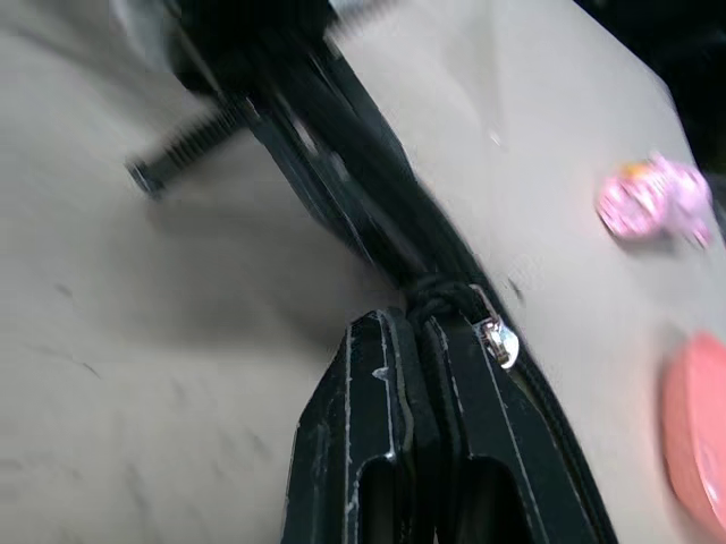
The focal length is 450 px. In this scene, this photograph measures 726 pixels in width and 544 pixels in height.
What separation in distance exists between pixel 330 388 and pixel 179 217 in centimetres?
12.2

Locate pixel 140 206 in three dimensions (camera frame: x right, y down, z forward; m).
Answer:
(-0.078, -0.023, 0.161)

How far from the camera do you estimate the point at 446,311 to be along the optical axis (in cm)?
8.9

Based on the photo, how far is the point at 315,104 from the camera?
0.350 feet

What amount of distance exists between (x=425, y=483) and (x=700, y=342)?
34.0 centimetres

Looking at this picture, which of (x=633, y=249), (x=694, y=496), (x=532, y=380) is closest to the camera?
(x=532, y=380)

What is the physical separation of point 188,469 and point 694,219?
1.362ft

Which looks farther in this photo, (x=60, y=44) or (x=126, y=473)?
(x=60, y=44)

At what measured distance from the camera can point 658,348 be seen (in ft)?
1.117

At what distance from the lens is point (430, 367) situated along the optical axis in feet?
0.238

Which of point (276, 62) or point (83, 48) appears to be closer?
point (276, 62)

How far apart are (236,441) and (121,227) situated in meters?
0.083

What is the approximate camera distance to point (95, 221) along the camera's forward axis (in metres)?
0.151

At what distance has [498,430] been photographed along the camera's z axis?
60mm

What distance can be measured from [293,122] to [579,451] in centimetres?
9.6

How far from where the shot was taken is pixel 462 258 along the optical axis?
10.2cm

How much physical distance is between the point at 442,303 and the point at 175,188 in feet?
0.401

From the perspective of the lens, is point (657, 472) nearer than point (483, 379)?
No

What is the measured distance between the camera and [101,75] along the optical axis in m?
0.176

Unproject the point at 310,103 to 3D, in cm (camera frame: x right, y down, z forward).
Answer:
(-1.1, -4.0, 10.7)

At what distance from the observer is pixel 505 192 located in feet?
1.018

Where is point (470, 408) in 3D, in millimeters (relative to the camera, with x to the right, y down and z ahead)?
(16, 19, 63)

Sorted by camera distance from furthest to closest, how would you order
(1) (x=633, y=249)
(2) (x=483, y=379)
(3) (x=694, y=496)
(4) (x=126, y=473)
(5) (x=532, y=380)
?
(1) (x=633, y=249) → (3) (x=694, y=496) → (4) (x=126, y=473) → (5) (x=532, y=380) → (2) (x=483, y=379)
